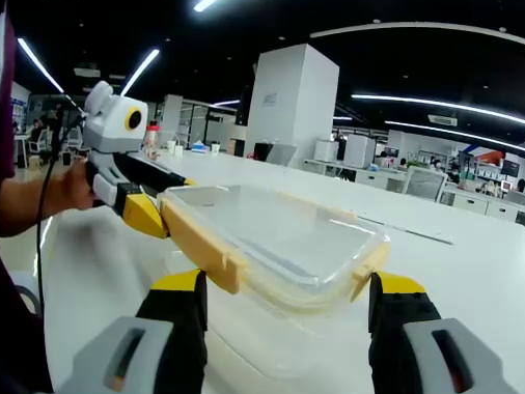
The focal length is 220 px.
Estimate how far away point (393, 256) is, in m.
0.309
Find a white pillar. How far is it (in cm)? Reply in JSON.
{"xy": [292, 108], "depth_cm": 317.8}
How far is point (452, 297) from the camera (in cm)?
18.6
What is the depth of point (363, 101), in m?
4.987
